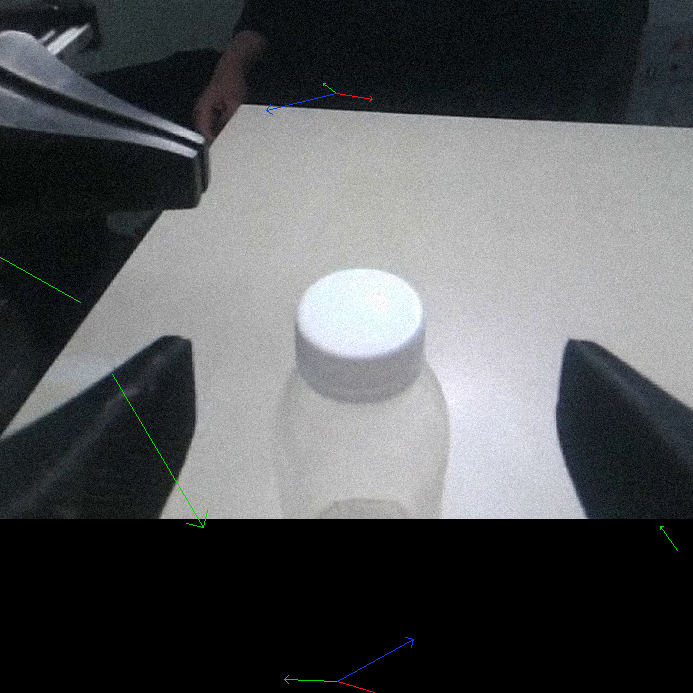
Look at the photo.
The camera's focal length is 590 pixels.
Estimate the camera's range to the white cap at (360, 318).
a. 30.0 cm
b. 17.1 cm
b

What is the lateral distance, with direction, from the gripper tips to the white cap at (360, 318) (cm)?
left by 0.5 cm

